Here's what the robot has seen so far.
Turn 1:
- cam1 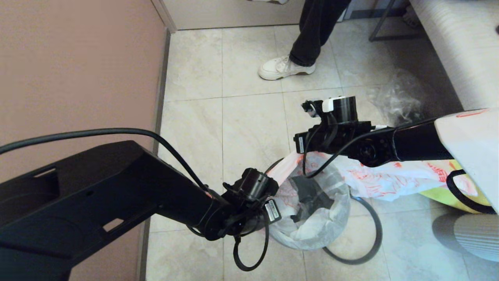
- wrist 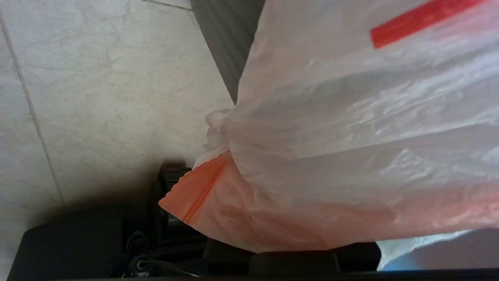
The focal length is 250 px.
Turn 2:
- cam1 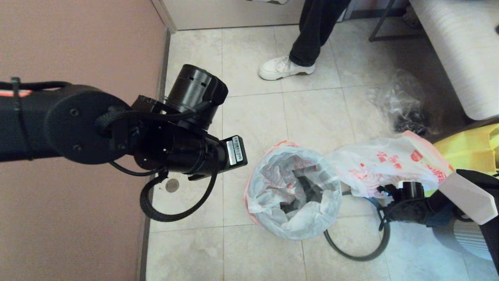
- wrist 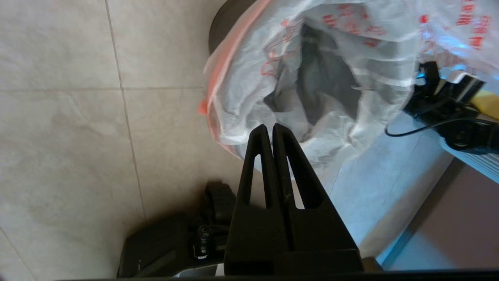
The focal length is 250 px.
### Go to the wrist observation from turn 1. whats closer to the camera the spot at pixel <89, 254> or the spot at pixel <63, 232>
The spot at pixel <89, 254>

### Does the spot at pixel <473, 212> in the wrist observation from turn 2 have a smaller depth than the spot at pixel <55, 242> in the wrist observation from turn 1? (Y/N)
N

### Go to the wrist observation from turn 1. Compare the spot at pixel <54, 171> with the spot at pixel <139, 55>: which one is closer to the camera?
The spot at pixel <139, 55>

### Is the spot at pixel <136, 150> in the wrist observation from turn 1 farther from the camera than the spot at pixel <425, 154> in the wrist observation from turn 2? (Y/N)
N

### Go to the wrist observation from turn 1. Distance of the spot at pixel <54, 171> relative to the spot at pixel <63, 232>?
100 mm

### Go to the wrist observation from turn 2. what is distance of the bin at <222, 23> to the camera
455 mm

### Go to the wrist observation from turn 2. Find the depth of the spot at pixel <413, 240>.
1184 mm

